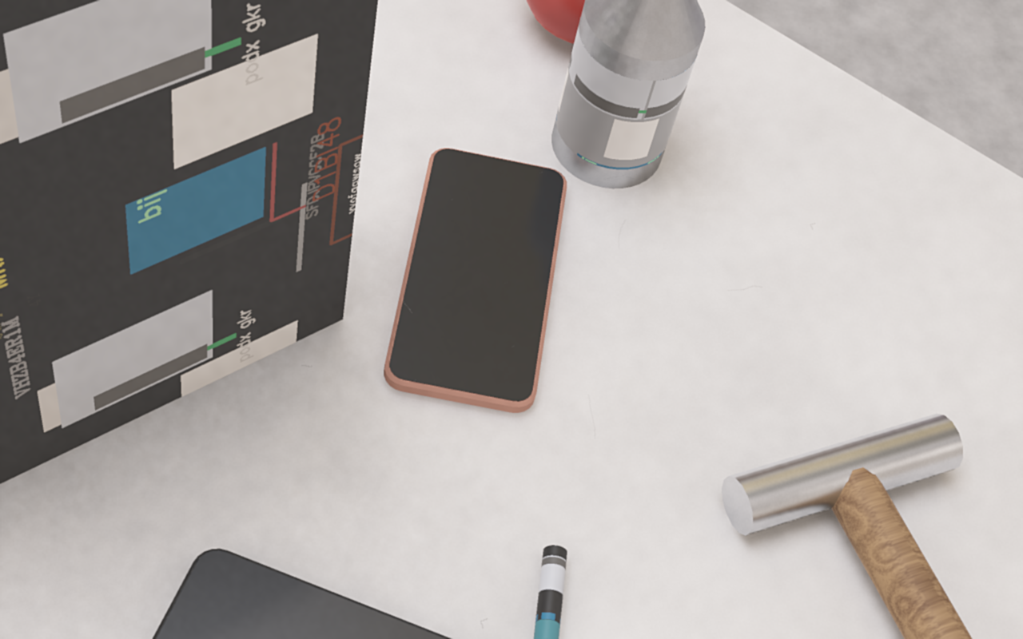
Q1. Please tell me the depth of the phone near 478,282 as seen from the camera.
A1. Around 76.4 cm.

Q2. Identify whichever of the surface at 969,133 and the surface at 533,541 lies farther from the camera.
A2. The surface at 969,133.

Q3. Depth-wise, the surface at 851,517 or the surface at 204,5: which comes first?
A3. The surface at 204,5.

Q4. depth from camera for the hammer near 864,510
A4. Around 70.4 cm.

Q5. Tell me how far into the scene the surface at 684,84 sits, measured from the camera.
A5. Around 77.7 cm.

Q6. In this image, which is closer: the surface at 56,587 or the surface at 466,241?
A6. The surface at 56,587.

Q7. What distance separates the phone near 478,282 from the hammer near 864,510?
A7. Around 20.6 cm.

